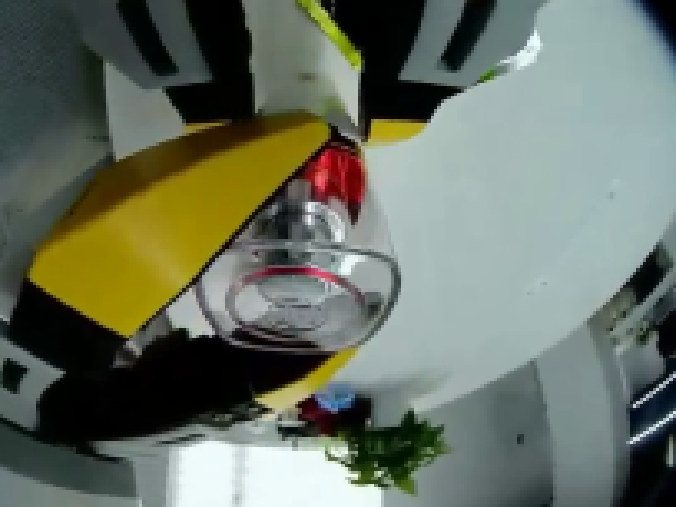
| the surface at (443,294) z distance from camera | 35.7 cm |
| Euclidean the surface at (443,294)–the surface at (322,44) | 33.3 cm |
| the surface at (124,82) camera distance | 12.3 cm |
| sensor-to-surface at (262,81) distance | 15.1 cm |
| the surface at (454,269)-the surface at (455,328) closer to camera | The surface at (454,269) |
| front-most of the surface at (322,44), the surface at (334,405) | The surface at (322,44) |
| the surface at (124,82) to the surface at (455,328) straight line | 57.2 cm |
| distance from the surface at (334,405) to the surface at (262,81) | 70.5 cm |
